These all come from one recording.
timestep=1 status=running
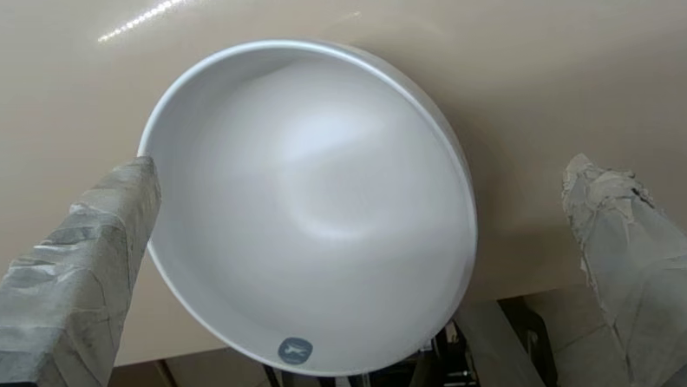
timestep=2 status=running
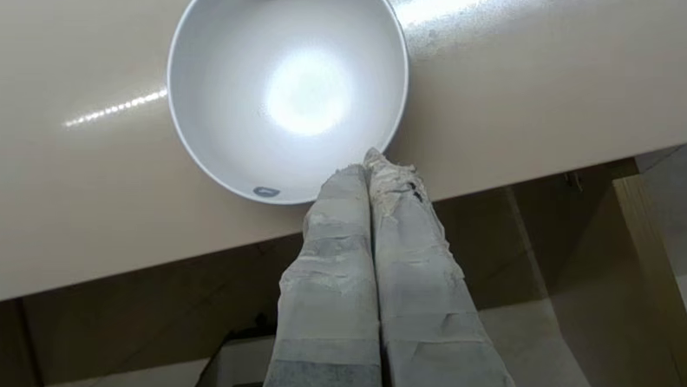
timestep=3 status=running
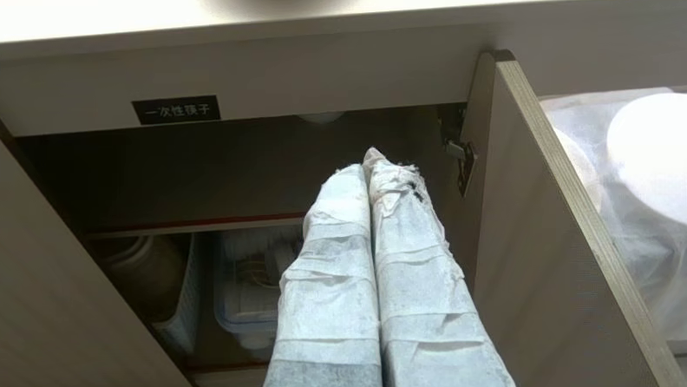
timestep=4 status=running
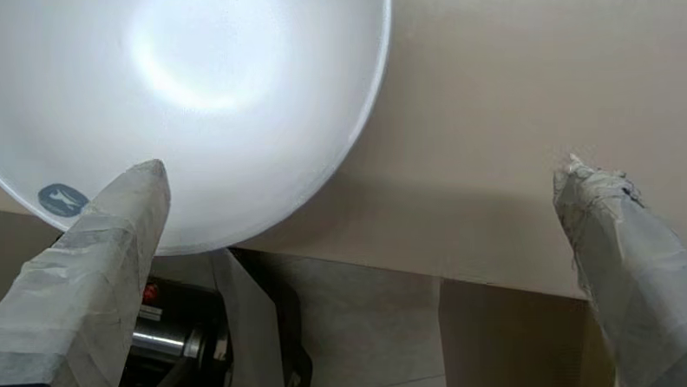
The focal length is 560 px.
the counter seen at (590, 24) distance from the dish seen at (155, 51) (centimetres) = 13.2
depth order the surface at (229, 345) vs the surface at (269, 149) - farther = surface at (229, 345)
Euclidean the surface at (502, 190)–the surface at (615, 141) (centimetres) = 3.7
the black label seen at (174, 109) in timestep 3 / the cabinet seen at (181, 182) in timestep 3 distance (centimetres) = 38.8
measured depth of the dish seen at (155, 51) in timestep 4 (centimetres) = 17.1
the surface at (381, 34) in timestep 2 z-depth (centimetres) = 25.6
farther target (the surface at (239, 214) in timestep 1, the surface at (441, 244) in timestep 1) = surface at (239, 214) in timestep 1
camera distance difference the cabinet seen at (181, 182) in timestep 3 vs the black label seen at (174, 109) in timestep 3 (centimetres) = 37.0
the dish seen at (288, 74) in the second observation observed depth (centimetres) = 29.6
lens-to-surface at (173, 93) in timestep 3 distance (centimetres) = 43.1
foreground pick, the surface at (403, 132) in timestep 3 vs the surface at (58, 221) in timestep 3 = surface at (58, 221) in timestep 3
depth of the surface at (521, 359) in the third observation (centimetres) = 43.3
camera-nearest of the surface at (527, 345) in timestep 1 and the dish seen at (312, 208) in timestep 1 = dish seen at (312, 208) in timestep 1
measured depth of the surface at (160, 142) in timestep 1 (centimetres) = 18.4
